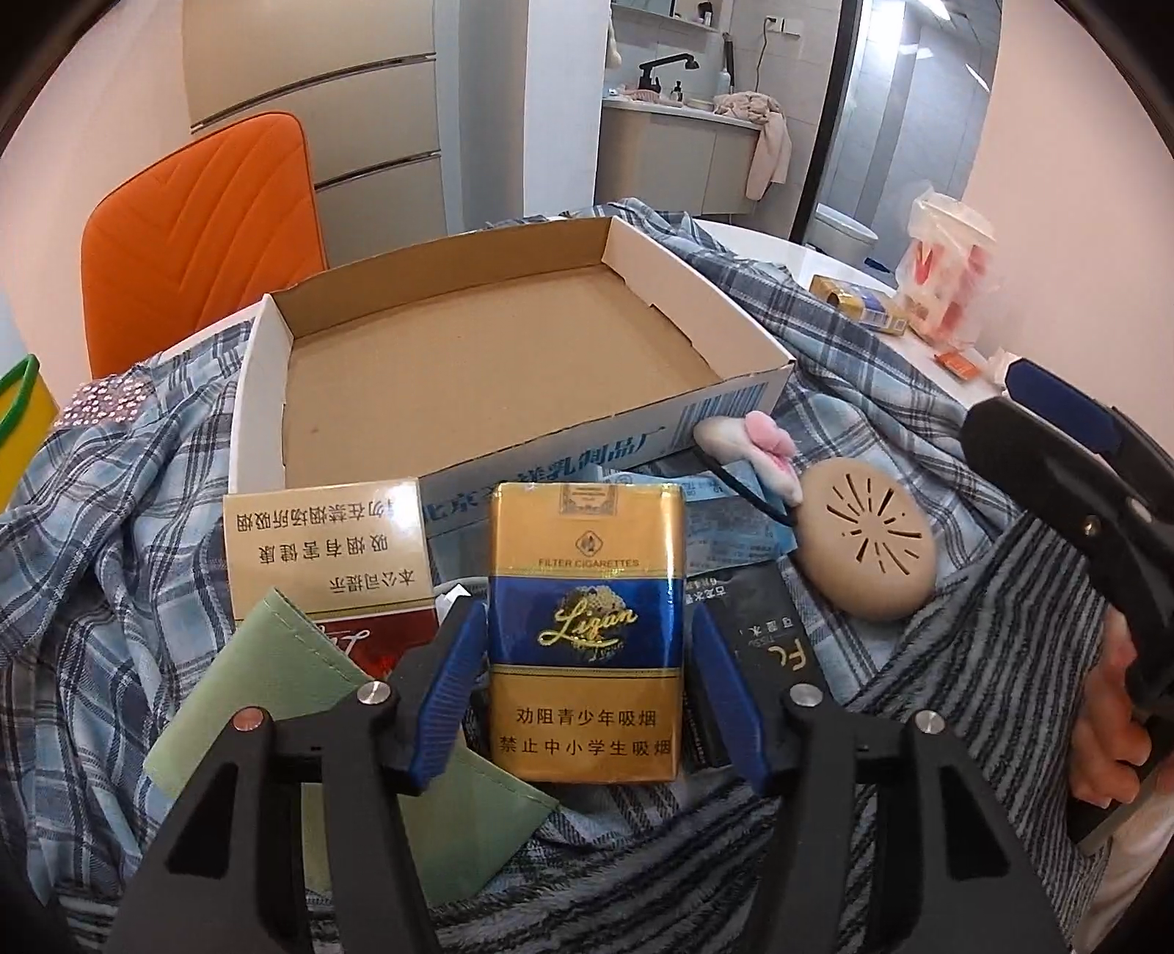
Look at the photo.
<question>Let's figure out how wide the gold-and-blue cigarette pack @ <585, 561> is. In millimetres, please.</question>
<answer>~50 mm</answer>
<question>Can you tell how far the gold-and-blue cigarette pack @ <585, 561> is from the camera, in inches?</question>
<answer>~4.5 in</answer>
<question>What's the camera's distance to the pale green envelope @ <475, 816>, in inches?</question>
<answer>~3.4 in</answer>
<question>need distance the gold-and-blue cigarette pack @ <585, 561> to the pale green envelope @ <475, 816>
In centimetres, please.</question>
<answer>~7.3 cm</answer>
